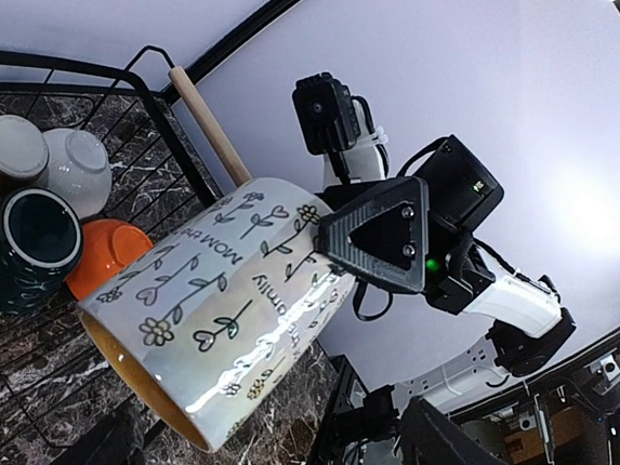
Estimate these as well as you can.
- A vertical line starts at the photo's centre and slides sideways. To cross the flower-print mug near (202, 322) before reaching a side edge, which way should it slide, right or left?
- Left.
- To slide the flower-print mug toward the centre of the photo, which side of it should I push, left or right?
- Left.
